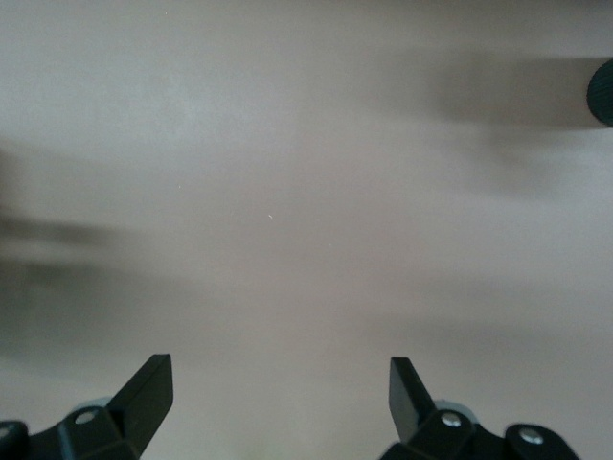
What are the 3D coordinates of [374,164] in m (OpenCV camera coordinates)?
(0.097, -0.100, 0.553)

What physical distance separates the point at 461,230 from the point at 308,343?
11.71 inches

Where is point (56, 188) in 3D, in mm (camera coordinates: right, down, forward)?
(-408, -70, 593)

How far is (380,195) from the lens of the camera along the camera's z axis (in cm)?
55.9

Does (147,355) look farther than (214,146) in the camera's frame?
Yes

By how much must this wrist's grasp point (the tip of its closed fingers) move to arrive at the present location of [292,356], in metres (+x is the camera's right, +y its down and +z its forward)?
(-0.016, 0.146, 0.443)

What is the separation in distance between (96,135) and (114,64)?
0.111 meters

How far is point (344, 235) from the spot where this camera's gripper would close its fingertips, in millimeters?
417

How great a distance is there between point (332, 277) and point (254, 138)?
0.804 ft

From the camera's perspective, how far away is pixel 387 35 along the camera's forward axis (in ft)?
1.724

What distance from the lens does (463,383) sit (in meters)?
0.593

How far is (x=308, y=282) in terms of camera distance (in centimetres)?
58.7

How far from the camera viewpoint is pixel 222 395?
2.055 ft

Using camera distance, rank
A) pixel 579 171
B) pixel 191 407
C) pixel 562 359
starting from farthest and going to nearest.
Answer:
pixel 191 407
pixel 562 359
pixel 579 171

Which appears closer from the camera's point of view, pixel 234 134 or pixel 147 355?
pixel 234 134

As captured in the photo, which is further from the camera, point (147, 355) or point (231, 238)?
point (147, 355)

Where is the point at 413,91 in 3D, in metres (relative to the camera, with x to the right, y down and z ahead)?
(0.151, -0.203, 0.534)

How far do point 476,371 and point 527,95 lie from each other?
0.425 metres

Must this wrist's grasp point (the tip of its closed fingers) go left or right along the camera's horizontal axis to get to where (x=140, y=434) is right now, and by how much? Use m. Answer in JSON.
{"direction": "left", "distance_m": 0.046}

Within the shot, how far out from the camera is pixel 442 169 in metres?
0.547

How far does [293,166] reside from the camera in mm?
562

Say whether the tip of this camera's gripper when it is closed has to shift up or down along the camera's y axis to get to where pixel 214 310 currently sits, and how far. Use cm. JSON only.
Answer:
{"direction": "down", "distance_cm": 6.8}

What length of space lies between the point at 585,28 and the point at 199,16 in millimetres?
543

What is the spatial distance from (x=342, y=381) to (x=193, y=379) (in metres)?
0.251

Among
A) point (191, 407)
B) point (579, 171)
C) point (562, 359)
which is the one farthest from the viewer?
point (191, 407)

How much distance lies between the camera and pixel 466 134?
1.765 feet

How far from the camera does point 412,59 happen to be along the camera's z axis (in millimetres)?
528
